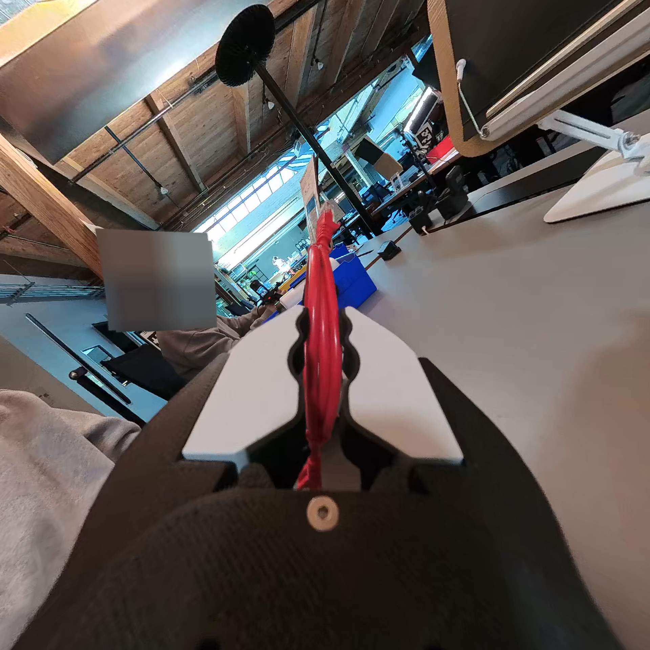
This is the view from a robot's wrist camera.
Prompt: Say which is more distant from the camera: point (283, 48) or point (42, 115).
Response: Point (283, 48), I'd say.

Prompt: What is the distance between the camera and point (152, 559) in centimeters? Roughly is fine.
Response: I'd say 4 centimeters.

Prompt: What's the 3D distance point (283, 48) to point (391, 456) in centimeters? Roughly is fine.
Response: Best guess: 605 centimeters.

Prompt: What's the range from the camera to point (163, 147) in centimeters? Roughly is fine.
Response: Roughly 414 centimeters.

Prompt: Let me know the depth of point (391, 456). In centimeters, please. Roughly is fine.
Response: Maybe 7 centimeters.

